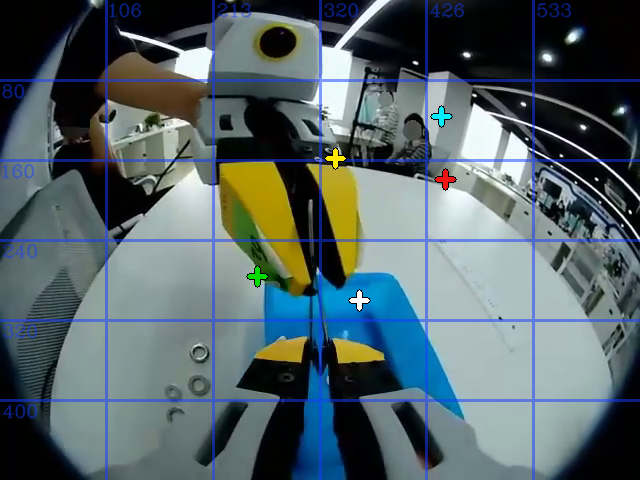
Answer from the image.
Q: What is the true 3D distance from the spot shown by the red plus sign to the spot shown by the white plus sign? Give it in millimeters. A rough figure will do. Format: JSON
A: {"estimate_mm": 3712}
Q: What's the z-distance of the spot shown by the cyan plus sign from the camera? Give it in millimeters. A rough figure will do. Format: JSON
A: {"estimate_mm": 2908}
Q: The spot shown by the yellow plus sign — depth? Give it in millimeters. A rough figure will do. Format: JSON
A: {"estimate_mm": 90}
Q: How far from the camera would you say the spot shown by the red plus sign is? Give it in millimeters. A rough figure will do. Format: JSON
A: {"estimate_mm": 3045}
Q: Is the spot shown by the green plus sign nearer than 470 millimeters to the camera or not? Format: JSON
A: {"estimate": true}
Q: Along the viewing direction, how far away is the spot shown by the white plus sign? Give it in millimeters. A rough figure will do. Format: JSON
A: {"estimate_mm": 205}
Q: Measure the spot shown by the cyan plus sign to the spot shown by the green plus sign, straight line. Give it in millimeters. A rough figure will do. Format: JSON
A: {"estimate_mm": 4260}
